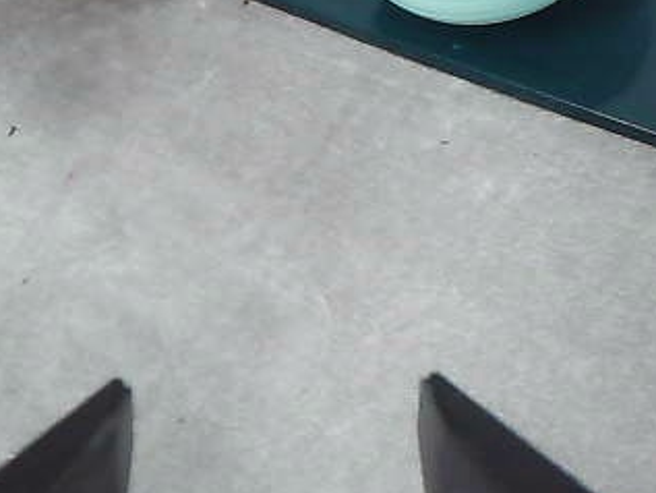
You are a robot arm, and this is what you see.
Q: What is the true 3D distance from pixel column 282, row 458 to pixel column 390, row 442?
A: 3.8 centimetres.
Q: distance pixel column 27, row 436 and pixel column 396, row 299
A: 14.9 centimetres.
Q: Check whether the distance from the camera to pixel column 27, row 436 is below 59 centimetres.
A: Yes.
